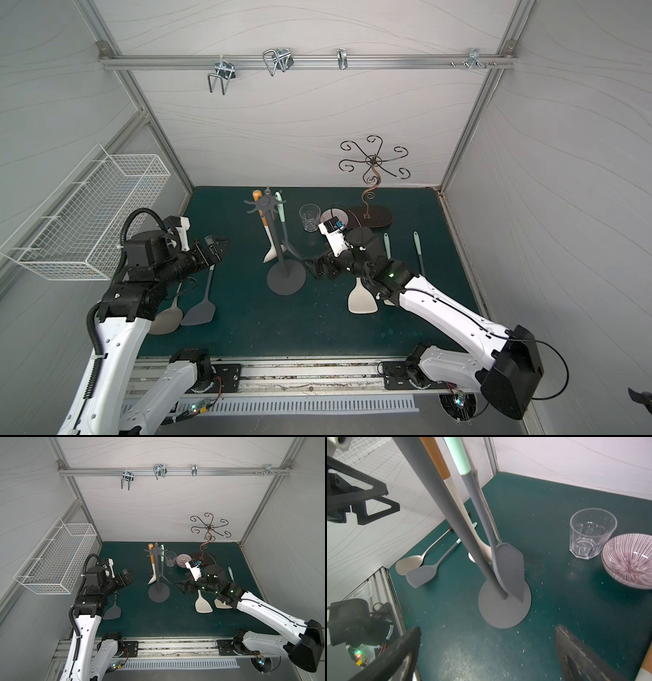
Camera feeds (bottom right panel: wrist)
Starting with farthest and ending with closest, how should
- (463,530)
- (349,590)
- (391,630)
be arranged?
(349,590) → (391,630) → (463,530)

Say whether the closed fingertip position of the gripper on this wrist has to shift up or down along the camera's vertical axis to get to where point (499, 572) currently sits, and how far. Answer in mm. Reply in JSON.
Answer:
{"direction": "up", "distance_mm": 30}

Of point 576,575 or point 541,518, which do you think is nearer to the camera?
point 576,575

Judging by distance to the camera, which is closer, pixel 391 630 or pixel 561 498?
pixel 391 630

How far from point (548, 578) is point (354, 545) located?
2.267 ft

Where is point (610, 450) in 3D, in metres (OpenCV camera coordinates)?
(0.358, -0.300, 0.408)

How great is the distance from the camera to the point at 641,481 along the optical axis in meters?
0.405

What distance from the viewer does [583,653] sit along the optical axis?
7.2 centimetres

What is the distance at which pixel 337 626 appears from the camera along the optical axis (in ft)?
0.934

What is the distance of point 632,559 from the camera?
297 mm

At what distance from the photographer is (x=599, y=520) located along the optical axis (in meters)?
0.329

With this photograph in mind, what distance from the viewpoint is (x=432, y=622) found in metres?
0.391

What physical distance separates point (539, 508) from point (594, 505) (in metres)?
0.167

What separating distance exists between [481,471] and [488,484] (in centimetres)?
6.8

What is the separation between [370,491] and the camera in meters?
0.170

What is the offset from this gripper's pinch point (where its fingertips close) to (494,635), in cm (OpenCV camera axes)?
(1.3, 11.8, 23.0)

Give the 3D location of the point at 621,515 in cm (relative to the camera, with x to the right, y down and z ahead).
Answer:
(38.0, -11.7, 40.2)

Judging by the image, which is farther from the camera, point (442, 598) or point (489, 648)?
point (442, 598)

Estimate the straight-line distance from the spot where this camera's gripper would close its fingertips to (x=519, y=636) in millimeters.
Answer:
250

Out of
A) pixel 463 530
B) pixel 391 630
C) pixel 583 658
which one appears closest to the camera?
pixel 583 658

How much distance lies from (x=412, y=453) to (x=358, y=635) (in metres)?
0.408

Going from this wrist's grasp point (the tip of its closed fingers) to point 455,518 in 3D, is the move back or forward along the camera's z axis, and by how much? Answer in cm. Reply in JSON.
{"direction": "forward", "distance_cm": 6.2}

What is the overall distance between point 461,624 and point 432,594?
149mm

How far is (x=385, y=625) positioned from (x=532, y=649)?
1.271 feet

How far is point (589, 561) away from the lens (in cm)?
35.6

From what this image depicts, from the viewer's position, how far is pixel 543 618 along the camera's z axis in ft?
1.036

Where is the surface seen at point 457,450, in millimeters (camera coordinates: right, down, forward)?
(-25, -78, 103)
